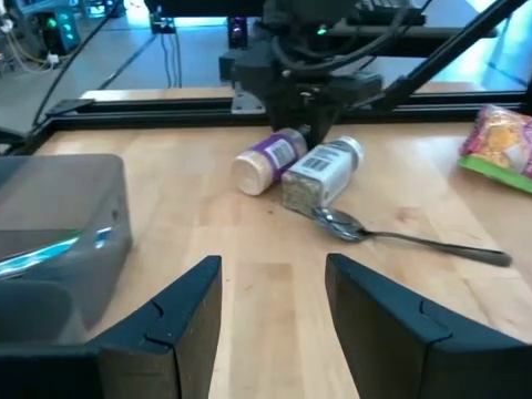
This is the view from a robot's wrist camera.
If a pointer landed on the spoon near [339, 223] when it was meant for the packet near [519, 150], which direction would correct it, left or right? Right
When pixel columns are numbered from the left, which object has the smaller column index, the spoon near [339, 223] or the packet near [519, 150]? The spoon
Reading the photo as a north-up map, which of the spoon near [339, 223] or the packet near [519, 150] would you reach first when walking in from its southern edge? The spoon
Suppose the picture is drawn on a screen starting at its bottom row. Which shows up first, the spoon near [339, 223] or the packet near [519, 150]? The spoon
